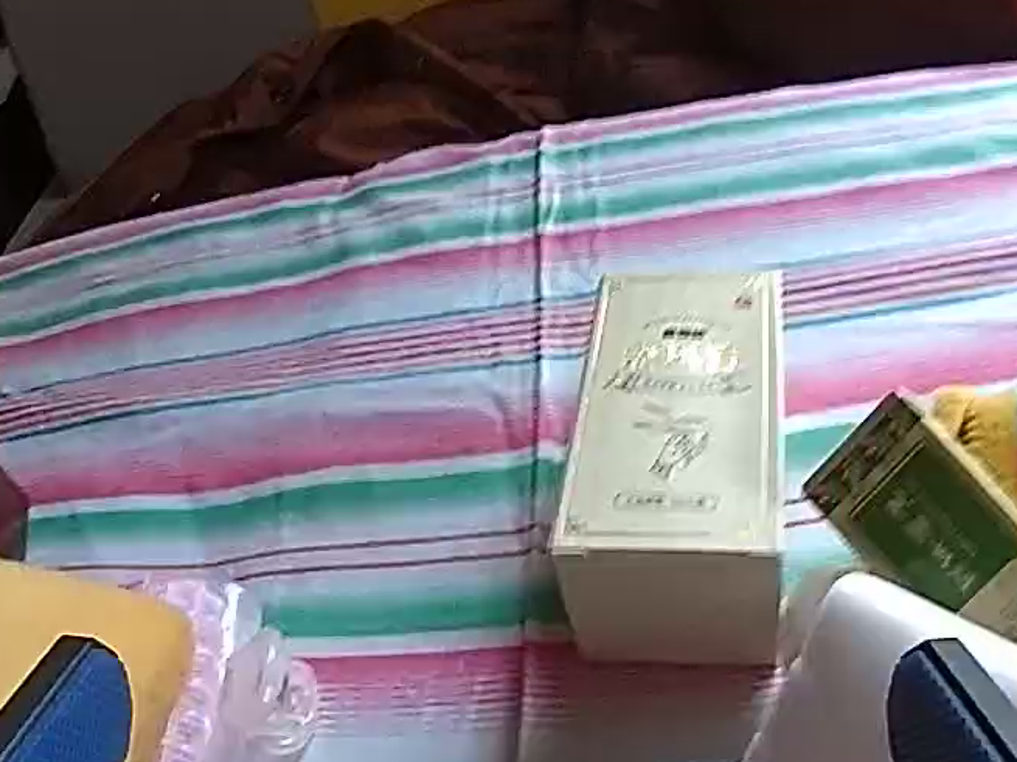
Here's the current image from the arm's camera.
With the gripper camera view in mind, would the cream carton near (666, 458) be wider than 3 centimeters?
Yes.
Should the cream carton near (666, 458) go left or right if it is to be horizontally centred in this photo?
left
